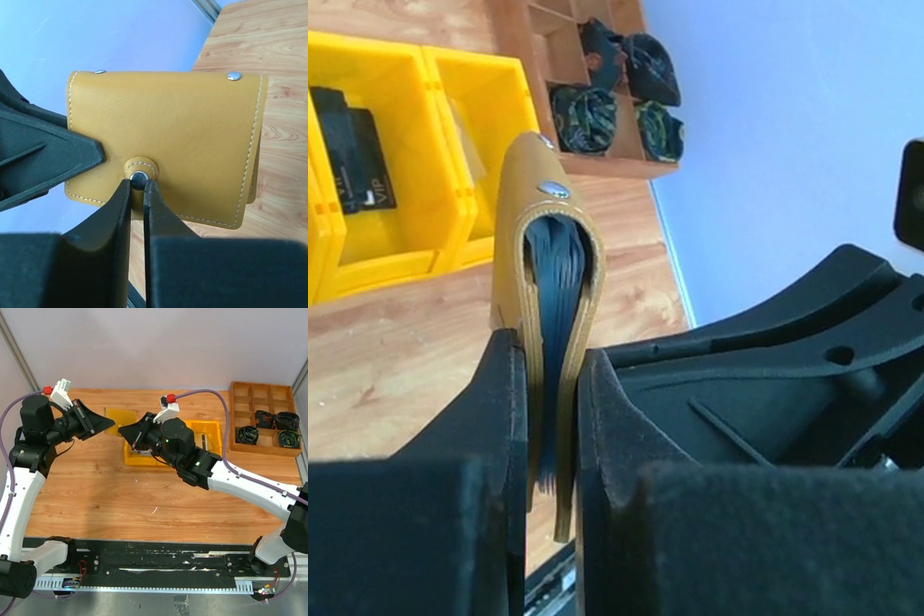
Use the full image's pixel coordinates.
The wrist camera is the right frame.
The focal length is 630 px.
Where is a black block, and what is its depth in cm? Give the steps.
Location: (349, 166)
Edges: (337, 89), (370, 210)
Size in pixels = √((370 - 337)² + (210 - 89)²) = 125 px
True size ≈ 10.1 cm
Depth = focal length × true size / size in pixels = 630 × 10.1 / 125 = 50.9 cm
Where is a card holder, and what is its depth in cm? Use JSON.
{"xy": [552, 246], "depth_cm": 11.8}
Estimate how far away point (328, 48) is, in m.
0.44
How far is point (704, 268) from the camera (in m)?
0.95
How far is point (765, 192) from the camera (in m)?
0.88
